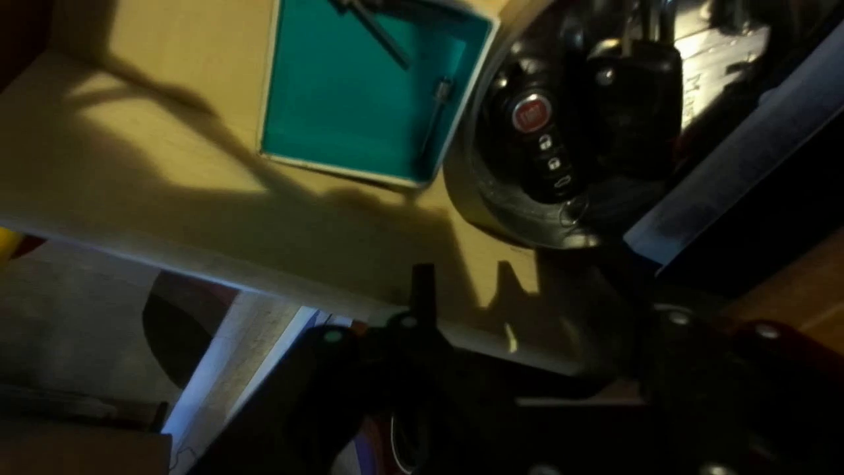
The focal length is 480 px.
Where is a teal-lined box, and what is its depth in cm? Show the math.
Location: (343, 98)
Opposite edges: (270, 62), (467, 102)
Apparent size = √((467 − 270)² + (102 − 62)²) = 201 px
Physical size ≈ 7.0 cm
Depth = focal length × physical size ÷ apparent size = 480 × 7.0 ÷ 201 = 16.7 cm
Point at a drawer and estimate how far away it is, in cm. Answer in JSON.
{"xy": [198, 225], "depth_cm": 14.5}
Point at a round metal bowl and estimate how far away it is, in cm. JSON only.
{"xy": [492, 197], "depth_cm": 21.7}
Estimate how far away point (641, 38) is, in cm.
18.3
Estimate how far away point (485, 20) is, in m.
0.16
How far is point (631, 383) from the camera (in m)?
0.15
